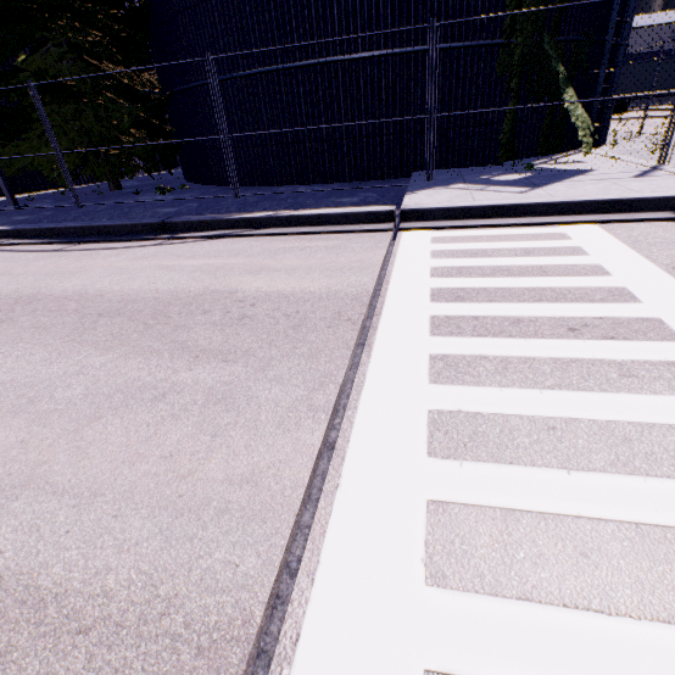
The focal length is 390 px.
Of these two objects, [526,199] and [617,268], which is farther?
[526,199]

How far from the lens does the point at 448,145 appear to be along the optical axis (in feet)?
36.0

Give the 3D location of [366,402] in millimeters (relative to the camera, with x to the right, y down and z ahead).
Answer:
(194, 443, 2618)

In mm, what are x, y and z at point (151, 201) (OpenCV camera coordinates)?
(-5488, -3998, 11652)

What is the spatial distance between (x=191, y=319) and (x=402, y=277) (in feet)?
7.94

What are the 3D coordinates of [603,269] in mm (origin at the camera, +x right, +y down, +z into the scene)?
(2927, -737, 4296)

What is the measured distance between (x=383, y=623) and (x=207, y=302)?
12.3 feet

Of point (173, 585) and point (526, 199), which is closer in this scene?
point (173, 585)

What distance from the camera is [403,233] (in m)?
6.41

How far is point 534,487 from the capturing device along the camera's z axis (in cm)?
191

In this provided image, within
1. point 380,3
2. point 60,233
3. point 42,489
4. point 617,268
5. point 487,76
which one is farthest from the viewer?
point 487,76

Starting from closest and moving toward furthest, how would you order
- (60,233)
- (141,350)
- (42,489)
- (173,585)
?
(173,585), (42,489), (141,350), (60,233)

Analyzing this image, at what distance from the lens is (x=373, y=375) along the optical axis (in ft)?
9.48

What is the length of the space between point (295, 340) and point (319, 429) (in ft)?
4.01

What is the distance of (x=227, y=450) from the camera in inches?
91.8

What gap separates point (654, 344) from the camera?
9.61ft

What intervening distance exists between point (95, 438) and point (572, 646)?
2722mm

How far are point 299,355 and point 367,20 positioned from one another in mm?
10211

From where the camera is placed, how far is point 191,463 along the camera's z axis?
7.42 feet

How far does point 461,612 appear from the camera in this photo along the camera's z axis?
1451mm

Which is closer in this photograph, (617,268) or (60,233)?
(617,268)

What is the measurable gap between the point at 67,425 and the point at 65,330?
1892mm

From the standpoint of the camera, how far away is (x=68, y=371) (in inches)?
132
